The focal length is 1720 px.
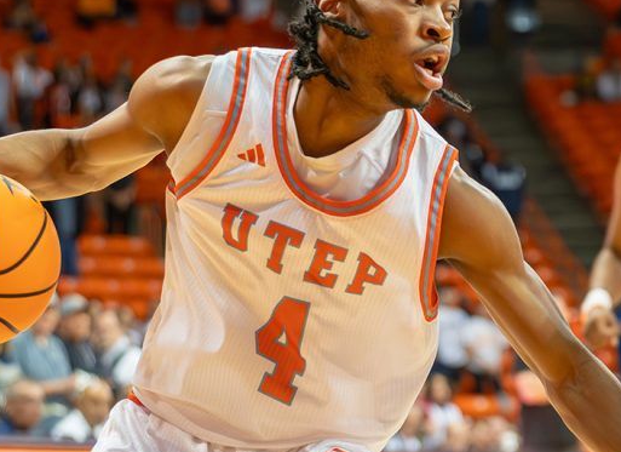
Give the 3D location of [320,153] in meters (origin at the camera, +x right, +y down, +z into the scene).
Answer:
(0.02, -0.16, 3.88)

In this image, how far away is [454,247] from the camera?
381cm

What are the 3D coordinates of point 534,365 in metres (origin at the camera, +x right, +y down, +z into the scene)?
(0.48, 0.30, 3.65)

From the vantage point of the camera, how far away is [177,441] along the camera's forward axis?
3.83 m

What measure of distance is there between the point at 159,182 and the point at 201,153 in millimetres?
16296

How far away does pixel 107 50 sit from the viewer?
22.3 m

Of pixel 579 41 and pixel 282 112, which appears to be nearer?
pixel 282 112

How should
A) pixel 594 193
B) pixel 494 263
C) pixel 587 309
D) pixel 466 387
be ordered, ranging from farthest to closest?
pixel 594 193
pixel 466 387
pixel 587 309
pixel 494 263

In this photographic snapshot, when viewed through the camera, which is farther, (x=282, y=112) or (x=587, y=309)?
(x=587, y=309)

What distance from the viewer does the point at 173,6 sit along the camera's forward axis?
24.1 meters

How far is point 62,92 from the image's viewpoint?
19086 mm

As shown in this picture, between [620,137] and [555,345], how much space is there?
19195 millimetres

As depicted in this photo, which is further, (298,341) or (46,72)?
(46,72)

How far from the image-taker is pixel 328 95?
3.91 m

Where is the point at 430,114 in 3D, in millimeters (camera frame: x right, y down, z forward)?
(1545, -1434, 22234)

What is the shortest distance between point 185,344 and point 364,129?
2.06ft

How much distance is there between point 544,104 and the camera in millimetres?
23674

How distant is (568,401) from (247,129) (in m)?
0.93

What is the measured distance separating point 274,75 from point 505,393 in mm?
13589

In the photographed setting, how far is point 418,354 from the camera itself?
12.8 feet

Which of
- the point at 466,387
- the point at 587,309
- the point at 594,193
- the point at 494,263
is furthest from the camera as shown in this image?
the point at 594,193

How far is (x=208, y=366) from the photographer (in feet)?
12.6

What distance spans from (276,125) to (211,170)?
0.18 metres
